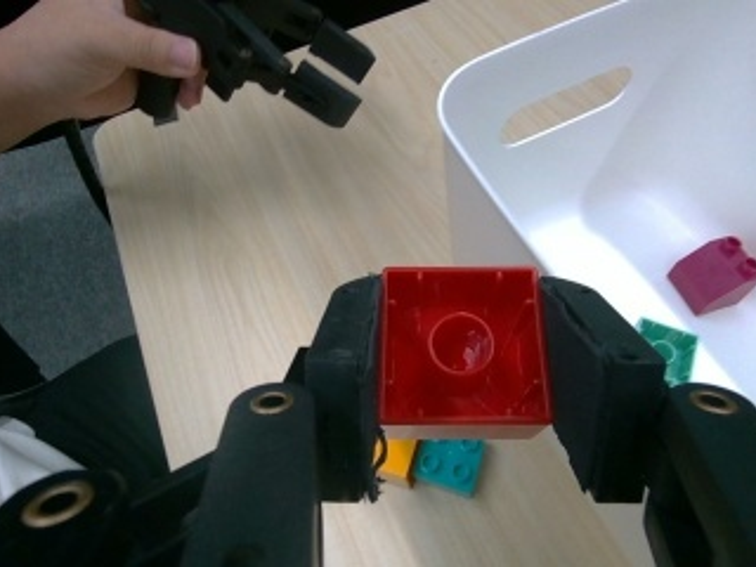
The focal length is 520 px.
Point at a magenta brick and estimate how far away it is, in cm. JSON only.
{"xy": [717, 275], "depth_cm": 29.2}
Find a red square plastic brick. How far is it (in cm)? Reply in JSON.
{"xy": [461, 383], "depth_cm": 9.6}
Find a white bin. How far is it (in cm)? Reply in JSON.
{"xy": [752, 142], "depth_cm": 27.7}
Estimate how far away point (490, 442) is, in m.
0.28
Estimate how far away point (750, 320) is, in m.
0.30
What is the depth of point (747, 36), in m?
0.25
